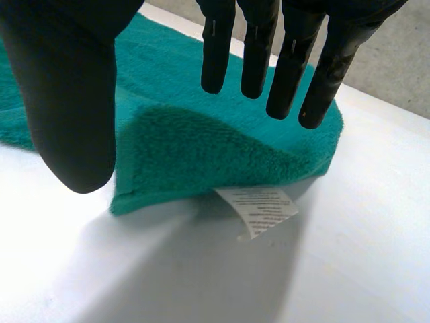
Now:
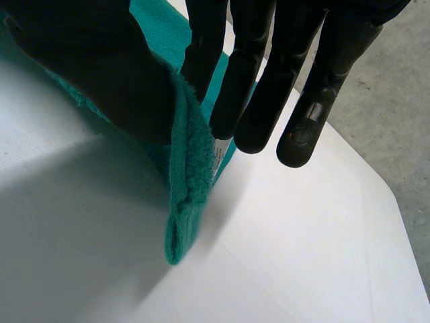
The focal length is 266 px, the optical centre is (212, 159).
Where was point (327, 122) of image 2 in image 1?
[419, 116]
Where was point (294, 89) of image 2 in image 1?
[365, 94]
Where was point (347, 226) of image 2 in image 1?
out of view
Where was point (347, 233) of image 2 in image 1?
out of view
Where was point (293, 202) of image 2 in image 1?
out of view
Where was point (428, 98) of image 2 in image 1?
out of view
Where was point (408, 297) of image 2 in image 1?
out of view
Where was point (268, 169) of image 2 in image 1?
[392, 193]
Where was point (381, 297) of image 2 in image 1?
out of view
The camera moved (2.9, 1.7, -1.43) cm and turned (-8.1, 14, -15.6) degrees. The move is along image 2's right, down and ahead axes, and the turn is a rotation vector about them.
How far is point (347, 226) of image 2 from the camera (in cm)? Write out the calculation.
In image 1: out of view, so can't triangulate
Depth ~ 31.6 cm
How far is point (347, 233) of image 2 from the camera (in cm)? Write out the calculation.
In image 1: out of view, so can't triangulate
Depth ~ 30.7 cm
